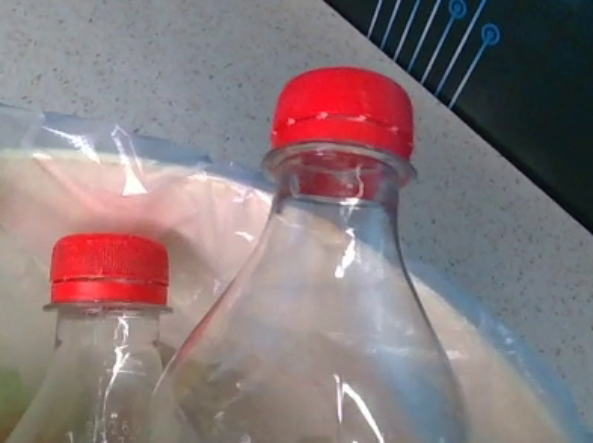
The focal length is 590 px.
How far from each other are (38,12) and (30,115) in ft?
1.611

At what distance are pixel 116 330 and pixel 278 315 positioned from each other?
62 mm

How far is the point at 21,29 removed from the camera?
0.553m

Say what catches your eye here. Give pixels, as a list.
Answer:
- clear red-capped Coke bottle [319, 406]

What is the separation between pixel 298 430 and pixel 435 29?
1.672 ft

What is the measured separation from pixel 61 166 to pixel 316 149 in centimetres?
6.4

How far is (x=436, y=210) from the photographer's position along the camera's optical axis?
0.510m

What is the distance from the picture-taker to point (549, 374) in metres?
0.447

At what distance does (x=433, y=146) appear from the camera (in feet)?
1.783

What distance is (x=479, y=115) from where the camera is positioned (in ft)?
1.816

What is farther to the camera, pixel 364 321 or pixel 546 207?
pixel 546 207

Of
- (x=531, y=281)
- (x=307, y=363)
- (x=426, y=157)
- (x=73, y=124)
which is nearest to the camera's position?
(x=307, y=363)

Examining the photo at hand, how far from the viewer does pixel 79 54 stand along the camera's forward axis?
54.6 centimetres

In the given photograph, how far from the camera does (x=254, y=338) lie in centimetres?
10.0

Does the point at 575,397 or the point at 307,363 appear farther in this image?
the point at 575,397

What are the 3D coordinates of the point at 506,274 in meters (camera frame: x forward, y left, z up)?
(0.486, -0.173, -0.045)

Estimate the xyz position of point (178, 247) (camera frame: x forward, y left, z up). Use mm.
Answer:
(149, 30, -7)

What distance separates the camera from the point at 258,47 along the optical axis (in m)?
0.578
